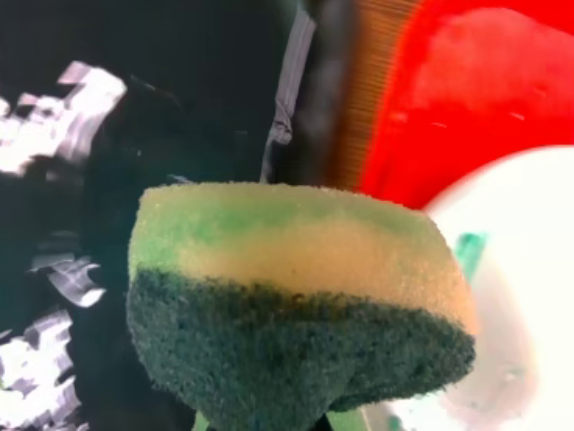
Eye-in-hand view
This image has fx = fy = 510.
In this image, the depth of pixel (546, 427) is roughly 275 millimetres.
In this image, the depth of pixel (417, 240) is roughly 83 millimetres.
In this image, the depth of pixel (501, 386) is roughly 263 millimetres.
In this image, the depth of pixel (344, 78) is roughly 216 millimetres.
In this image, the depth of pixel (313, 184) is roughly 222 millimetres.
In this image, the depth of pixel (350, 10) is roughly 211 millimetres.
